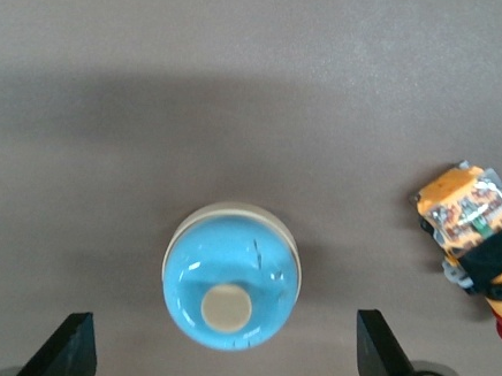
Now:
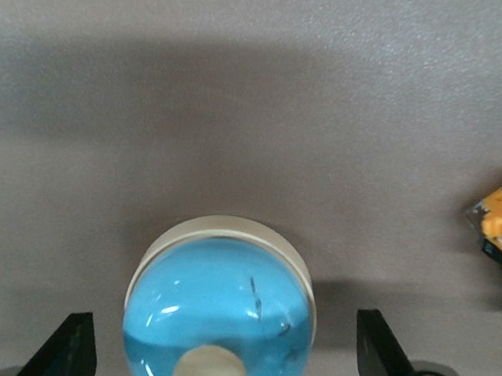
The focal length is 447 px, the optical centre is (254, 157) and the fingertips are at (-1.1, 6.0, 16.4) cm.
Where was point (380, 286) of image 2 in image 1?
[346, 253]
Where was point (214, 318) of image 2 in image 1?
[229, 268]
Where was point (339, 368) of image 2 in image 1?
[315, 315]
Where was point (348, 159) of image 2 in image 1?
[323, 160]
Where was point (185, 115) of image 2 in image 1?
[206, 129]
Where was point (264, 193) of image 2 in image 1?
[263, 185]
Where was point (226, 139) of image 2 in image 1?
[236, 146]
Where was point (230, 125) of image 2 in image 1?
[239, 137]
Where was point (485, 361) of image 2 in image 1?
[426, 311]
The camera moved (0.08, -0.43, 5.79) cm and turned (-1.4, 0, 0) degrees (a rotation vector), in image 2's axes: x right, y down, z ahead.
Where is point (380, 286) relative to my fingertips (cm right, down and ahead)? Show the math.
Match in image 1: (346, 253)
Lens distortion: small
Corrected for the turn = (346, 253) rotated by (1.4, 0, 0) degrees = (346, 242)
Shift in y = 242 - 286 = -44 px
Pixels from centre = 242 - 157 = 85 px
Depth = (focal length × move down - pixels from centre × move ahead) / shift = (447 × (-0.43) - 85 × 5.79) / (-44) = (-192.21 - 492.15) / (-44) = -684.36 / (-44) = 15.6 cm
Right of the camera = (x - centre x) × depth / focal length = (380 - 254) × 15.6 / 447 = 4.4 cm
Down from the camera = (y - centre y) × depth / focal length = (286 - 157) × 15.6 / 447 = 4.5 cm
Offset = (right, down, depth) - fingertips = (4.4, 4.5, 15.6) - (-1.1, 6.0, 16.4) = (5.5, -1.5, -0.8) cm
Between the fingers? no
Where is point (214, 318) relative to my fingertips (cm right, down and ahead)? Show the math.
Match in image 1: (229, 268)
Lens distortion: small
Corrected for the turn = (229, 268) rotated by (1.4, 0, 0) degrees = (229, 256)
Shift in y = 256 - 318 = -62 px
Pixels from centre = 256 - 157 = 99 px
Depth = (focal length × move down - pixels from centre × move ahead) / shift = (447 × (-0.43) - 99 × 5.79) / (-62) = (-192.21 - 573.21) / (-62) = -765.42 / (-62) = 12.3 cm
Right of the camera = (x - centre x) × depth / focal length = (214 - 254) × 12.3 / 447 = -1.1 cm
Down from the camera = (y - centre y) × depth / focal length = (318 - 157) × 12.3 / 447 = 4.4 cm
Offset = (right, down, depth) - fingertips = (-1.1, 4.4, 12.3) - (-1.1, 6.0, 16.4) = (0.0, -1.6, -4.1) cm
Between the fingers? no
